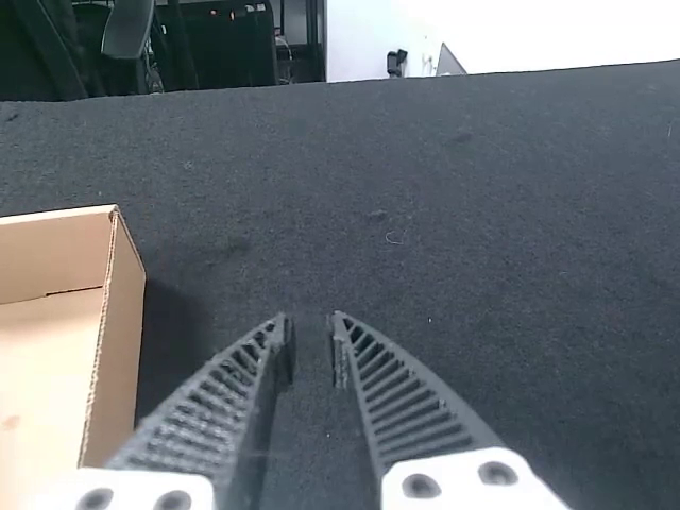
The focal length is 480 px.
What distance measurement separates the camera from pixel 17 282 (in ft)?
0.800

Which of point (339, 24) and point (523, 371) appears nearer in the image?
point (523, 371)

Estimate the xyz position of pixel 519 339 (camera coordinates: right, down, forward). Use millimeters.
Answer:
(88, 43, 229)

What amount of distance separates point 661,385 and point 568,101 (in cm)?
23.2

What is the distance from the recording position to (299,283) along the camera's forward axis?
0.253m

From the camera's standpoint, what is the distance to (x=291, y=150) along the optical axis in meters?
0.329

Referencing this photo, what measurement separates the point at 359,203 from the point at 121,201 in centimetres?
14.6

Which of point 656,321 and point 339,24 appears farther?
point 339,24

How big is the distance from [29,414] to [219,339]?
0.084 meters

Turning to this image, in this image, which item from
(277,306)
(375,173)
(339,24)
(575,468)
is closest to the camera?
(575,468)

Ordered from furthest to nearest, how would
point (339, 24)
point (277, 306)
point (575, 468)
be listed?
point (339, 24) → point (277, 306) → point (575, 468)

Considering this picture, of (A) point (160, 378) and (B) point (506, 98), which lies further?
(B) point (506, 98)

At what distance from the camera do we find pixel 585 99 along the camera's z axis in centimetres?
36.8

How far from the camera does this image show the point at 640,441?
19.7 centimetres

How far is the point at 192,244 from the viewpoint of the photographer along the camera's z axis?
0.894 ft

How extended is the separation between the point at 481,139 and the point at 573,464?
0.216m

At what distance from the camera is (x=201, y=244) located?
0.272 meters

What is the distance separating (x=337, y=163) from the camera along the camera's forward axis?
320mm

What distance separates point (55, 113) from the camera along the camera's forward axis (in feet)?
1.187

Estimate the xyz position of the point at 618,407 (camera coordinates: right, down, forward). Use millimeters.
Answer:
(122, 68, 207)

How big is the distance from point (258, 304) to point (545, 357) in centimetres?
13.9

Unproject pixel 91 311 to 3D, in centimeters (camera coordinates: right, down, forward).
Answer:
(-12.1, 3.1, 24.2)

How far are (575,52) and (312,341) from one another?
0.816 m
